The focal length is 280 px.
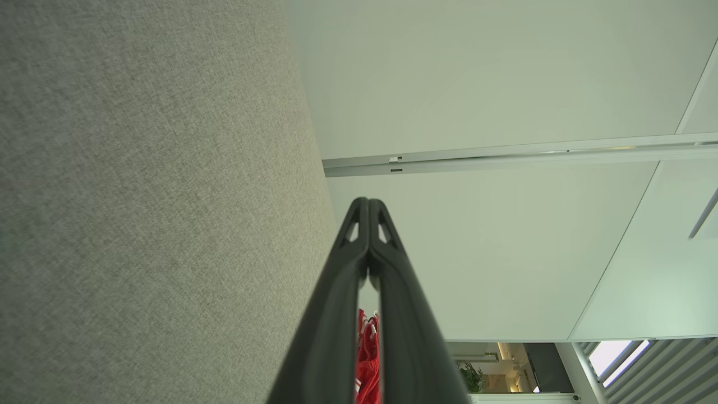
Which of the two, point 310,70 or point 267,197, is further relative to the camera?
point 310,70

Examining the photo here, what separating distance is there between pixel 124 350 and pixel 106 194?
0.080 m

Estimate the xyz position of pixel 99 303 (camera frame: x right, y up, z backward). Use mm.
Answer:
(-122, -54, -121)

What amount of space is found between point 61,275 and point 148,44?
0.124 metres

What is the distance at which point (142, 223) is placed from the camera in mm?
142

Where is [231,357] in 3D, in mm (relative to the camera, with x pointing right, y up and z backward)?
(-99, -131, -207)

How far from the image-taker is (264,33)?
0.910 ft

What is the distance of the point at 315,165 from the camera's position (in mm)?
424

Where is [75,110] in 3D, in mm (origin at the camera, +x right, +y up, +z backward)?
(-124, 35, -112)

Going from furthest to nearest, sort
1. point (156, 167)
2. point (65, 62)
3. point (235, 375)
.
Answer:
point (235, 375)
point (156, 167)
point (65, 62)

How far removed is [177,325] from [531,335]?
1537 mm

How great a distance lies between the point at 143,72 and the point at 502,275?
1.194 m

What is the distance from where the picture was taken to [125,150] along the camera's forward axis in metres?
0.133

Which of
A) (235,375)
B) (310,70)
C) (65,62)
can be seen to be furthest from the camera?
(310,70)

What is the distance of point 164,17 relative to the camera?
15.6cm

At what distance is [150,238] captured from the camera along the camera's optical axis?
0.478 ft

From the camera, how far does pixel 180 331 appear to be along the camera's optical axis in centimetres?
16.4

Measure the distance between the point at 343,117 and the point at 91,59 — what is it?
0.675 m

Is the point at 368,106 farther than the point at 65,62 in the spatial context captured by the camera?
Yes

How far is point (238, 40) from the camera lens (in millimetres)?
231

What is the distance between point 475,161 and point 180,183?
0.806 m

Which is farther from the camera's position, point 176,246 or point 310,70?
point 310,70

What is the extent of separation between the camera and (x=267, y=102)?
27.7cm
